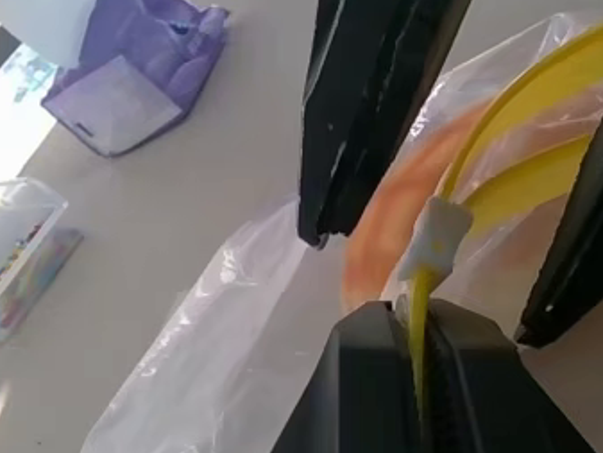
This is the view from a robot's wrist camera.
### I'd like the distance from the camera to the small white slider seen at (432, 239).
~9.6 cm

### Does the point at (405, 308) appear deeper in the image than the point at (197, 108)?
nope

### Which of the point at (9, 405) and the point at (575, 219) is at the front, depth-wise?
the point at (575, 219)

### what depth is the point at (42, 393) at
~36.2 cm

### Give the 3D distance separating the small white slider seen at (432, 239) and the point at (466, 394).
~3.1 cm

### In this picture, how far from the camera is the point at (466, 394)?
~6.9 cm

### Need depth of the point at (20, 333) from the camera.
~43.3 cm

